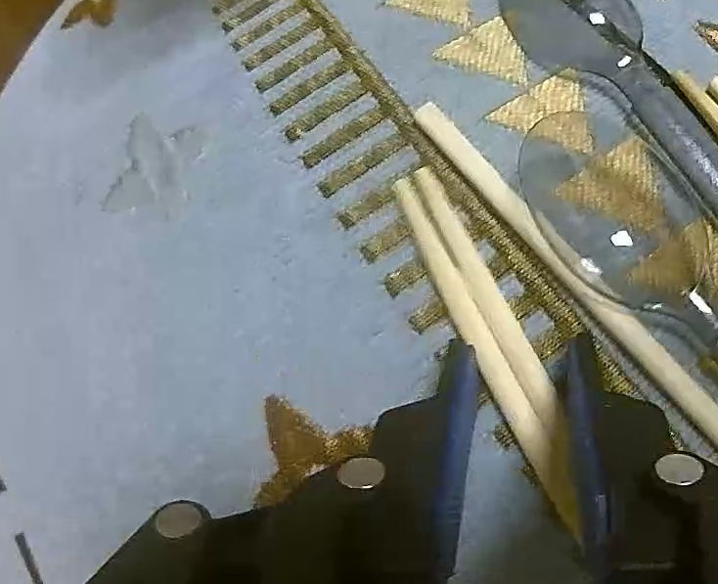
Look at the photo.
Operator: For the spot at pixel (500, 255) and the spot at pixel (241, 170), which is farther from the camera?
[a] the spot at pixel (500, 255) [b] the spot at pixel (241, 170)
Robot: b
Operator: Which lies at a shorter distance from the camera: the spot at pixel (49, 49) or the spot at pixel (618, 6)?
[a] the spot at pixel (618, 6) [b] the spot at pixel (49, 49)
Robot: a
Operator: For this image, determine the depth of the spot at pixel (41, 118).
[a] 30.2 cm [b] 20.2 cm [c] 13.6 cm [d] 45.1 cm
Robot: b
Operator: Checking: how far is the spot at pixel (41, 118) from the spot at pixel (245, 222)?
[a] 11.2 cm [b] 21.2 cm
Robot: a
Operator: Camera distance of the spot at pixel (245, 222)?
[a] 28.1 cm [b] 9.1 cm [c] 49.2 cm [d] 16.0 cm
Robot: d
